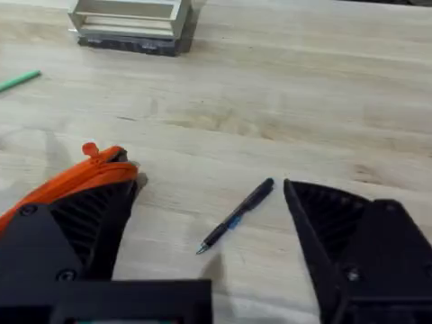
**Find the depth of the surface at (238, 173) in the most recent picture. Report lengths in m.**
0.478 meters

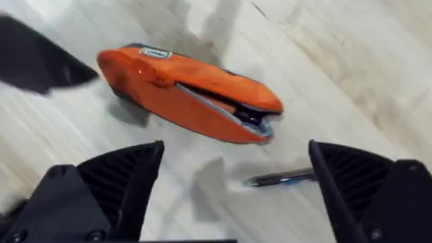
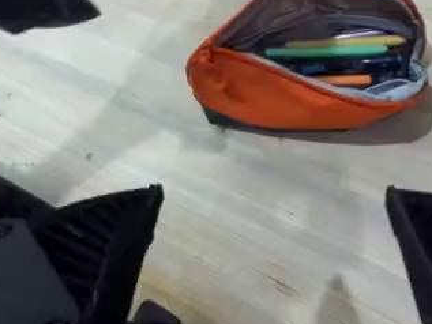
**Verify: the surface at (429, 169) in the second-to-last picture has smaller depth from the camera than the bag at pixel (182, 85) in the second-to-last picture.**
No

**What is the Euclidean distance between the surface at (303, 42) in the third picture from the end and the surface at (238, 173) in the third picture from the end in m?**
0.274 meters

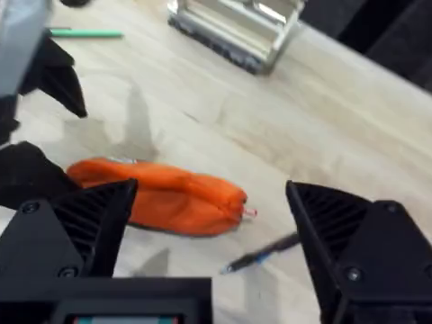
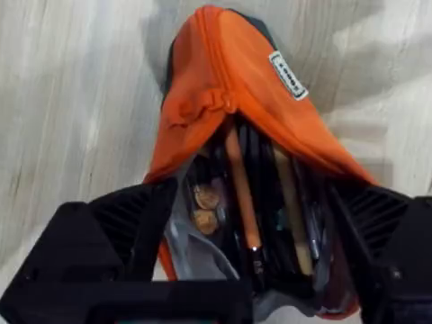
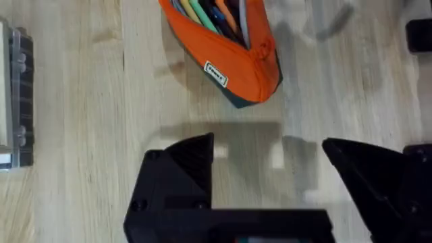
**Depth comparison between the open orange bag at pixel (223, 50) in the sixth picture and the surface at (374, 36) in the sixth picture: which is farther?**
The surface at (374, 36) in the sixth picture

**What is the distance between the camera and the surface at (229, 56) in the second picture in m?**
0.450 meters

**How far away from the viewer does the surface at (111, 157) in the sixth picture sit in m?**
0.350 meters

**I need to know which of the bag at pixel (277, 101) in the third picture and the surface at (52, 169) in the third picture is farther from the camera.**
The surface at (52, 169) in the third picture

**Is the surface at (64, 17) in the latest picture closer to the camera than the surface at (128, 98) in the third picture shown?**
Yes

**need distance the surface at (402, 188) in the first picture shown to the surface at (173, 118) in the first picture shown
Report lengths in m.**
0.347 meters

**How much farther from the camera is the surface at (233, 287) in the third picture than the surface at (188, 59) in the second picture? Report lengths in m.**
0.075 meters

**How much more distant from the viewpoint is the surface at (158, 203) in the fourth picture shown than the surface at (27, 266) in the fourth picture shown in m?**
0.296 meters

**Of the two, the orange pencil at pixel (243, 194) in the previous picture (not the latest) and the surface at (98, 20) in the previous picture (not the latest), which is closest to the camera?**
The orange pencil at pixel (243, 194) in the previous picture (not the latest)

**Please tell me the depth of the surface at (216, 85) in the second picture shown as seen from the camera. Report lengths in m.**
0.357 meters

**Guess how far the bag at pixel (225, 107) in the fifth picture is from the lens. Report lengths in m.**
0.186 meters

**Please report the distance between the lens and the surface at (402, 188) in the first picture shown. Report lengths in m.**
0.457 meters

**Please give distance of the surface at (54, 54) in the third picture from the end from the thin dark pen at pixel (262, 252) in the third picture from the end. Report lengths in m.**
0.356 meters

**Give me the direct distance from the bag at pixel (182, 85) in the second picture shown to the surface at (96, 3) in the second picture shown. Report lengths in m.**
0.220 meters

